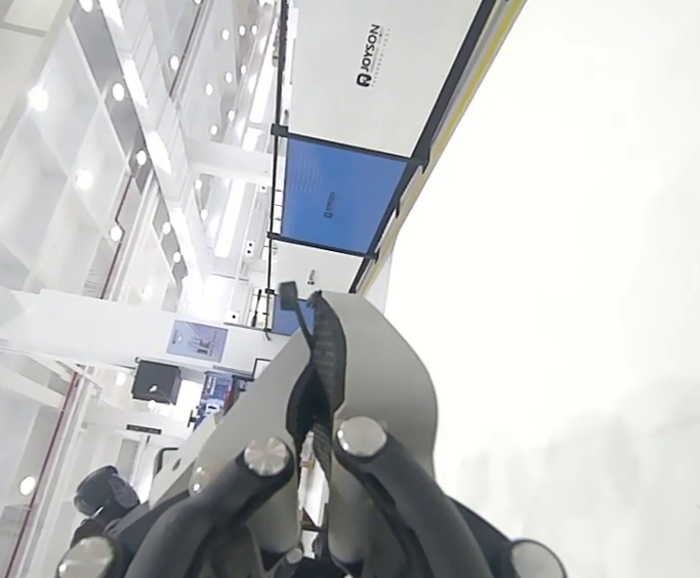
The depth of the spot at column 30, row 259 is 554 cm.
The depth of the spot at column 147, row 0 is 654 cm.
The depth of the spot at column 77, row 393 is 642 cm.
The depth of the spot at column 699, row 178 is 20 cm.
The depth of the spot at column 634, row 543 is 18 cm.
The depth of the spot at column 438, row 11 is 247 cm.
